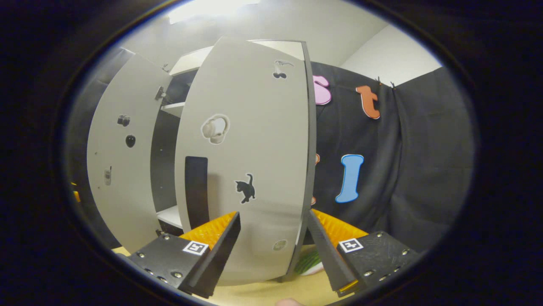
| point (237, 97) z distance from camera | 22 cm. |
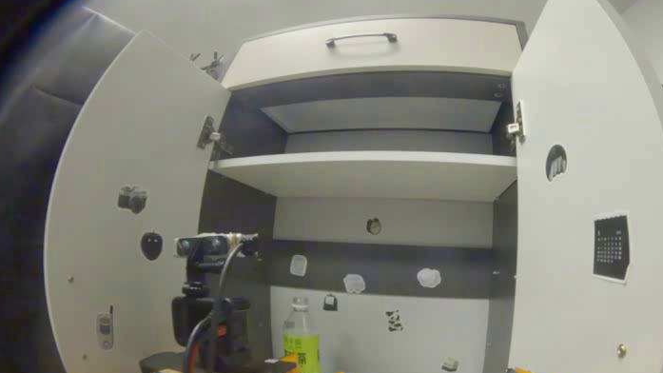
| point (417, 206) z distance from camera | 63 cm. |
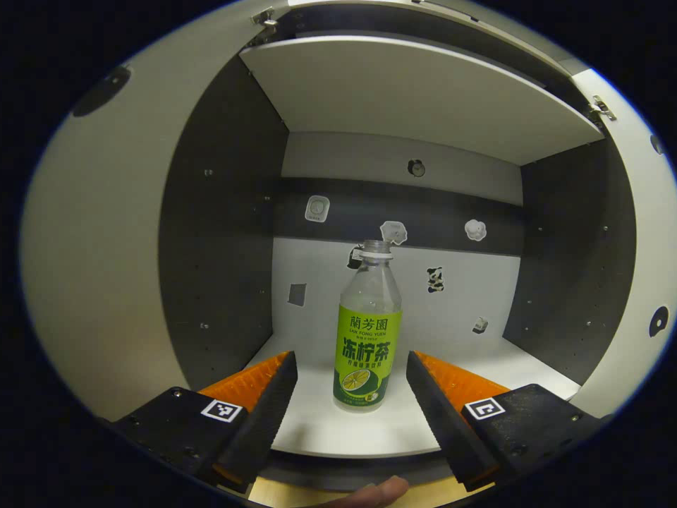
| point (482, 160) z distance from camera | 33 cm. |
